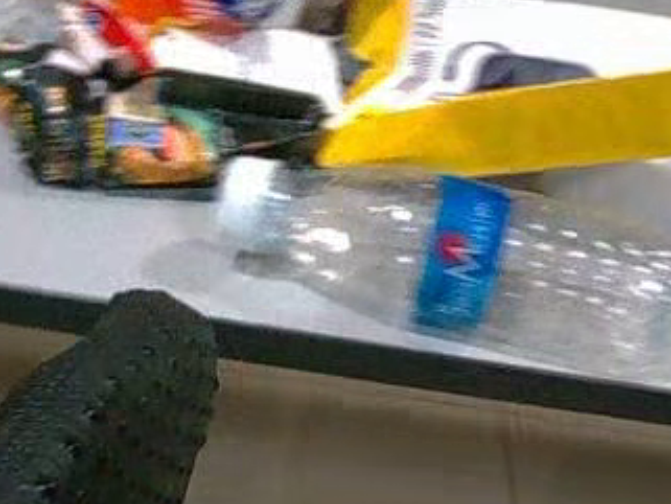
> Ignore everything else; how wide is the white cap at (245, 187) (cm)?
About 1.7 centimeters across.
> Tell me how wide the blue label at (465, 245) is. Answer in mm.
Looks like 23 millimeters.
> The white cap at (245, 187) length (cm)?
Maybe 3.1 centimeters.
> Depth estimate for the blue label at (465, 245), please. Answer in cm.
The camera is 26.2 centimeters from the blue label at (465, 245).
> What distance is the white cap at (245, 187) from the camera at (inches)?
The white cap at (245, 187) sits about 10.8 inches away.
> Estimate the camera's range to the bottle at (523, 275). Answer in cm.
Somewhere near 28.3 centimeters.
